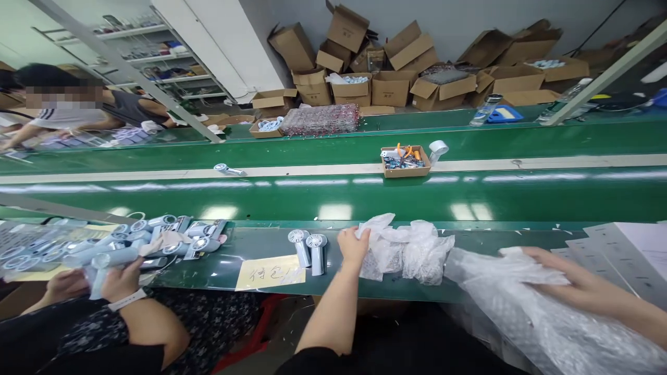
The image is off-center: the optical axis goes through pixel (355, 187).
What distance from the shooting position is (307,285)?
0.504 m

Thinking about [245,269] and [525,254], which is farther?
[245,269]

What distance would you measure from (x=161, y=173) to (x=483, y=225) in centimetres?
167.5

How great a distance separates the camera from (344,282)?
346 millimetres

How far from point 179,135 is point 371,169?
1.769 m

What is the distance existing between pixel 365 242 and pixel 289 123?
1.020 m

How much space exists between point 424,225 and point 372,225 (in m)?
0.177

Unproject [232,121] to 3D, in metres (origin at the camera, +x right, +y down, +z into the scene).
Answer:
(-1.415, -1.006, 1.876)

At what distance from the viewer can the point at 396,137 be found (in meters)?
1.046

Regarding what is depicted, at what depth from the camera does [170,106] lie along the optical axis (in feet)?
2.877

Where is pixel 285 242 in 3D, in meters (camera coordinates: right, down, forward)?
(-0.275, 0.286, 0.640)

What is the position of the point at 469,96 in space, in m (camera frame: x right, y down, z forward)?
(1.581, -1.664, 2.264)

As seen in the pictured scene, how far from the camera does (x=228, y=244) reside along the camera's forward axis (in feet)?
2.041

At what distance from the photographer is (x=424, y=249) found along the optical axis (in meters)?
0.513

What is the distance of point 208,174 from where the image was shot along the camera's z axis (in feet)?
3.037

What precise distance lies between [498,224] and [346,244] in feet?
1.874

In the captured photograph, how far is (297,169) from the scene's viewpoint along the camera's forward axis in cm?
90.6

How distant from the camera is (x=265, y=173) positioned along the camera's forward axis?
2.812 feet

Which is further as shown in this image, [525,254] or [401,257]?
[401,257]

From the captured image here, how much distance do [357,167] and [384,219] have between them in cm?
37.6
